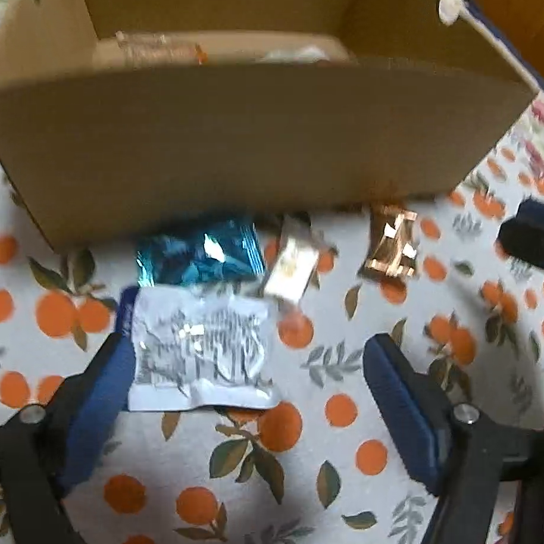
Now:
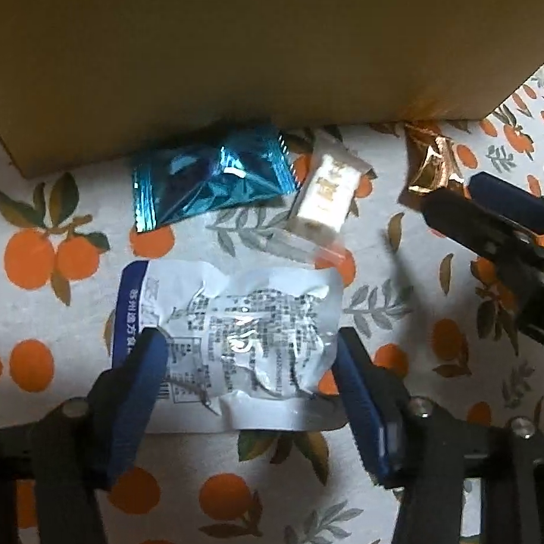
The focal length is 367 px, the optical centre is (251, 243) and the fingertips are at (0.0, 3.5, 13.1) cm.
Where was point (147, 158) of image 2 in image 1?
[149, 241]
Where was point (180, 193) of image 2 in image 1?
[173, 270]
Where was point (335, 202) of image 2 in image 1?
[294, 279]
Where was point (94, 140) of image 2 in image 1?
[107, 226]
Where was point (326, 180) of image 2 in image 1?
[288, 261]
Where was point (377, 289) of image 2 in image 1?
[332, 349]
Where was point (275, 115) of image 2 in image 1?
[254, 203]
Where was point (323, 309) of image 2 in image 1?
[283, 363]
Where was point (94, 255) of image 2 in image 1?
[106, 314]
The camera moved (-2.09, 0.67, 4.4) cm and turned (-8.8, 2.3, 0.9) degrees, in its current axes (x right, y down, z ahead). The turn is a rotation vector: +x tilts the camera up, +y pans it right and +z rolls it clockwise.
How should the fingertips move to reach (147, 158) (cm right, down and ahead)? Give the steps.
In image 1: (149, 241)
Lens distortion: too large to triangulate
Depth by eye ~ 15.4 cm
Right of the camera ~ -4.6 cm
Down from the camera ~ -3.8 cm
Offset = (right, down, depth) - fingertips = (-4.6, -3.8, 15.4) - (0.0, 3.5, 13.1) = (-4.6, -7.3, 2.3) cm
Between the fingers? no
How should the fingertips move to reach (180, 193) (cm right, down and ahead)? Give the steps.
In image 1: (173, 270)
Lens distortion: small
With the camera's turn undone = (173, 270) rotated by (8.8, -2.3, -0.9) degrees = (157, 215)
Disparity in x = 157 - 180 = -23 px
Pixels from centre = 157 - 251 = -94 px
Depth = (focal length * move right - pixels from centre * move ahead) / disparity = (367 * (-2.09) - (-94) * 4.4) / (-23) = (-767.03 - (-413.6)) / (-23) = -353.43 / (-23) = 15.4 cm
Right of the camera = (x - centre x) * depth / focal length = (180 - 251) * 15.4 / 367 = -3.0 cm
Down from the camera = (y - centre y) * depth / focal length = (193 - 243) * 15.4 / 367 = -2.1 cm
Offset = (right, down, depth) - fingertips = (-3.0, -2.1, 15.4) - (0.0, 3.5, 13.1) = (-3.0, -5.6, 2.3) cm
Between the fingers? no
